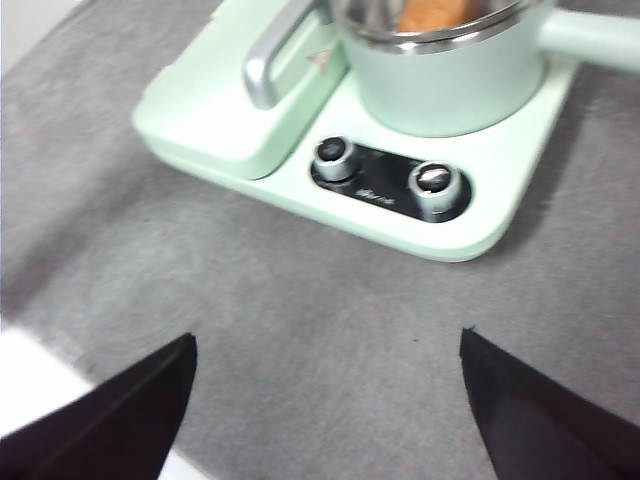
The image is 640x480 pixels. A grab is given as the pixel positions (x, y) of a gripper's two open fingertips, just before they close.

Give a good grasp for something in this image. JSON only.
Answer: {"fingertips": [[305, 145], [369, 181]]}

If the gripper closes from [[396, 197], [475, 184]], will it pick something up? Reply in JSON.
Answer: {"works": true}

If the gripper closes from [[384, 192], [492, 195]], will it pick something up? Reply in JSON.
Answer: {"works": true}

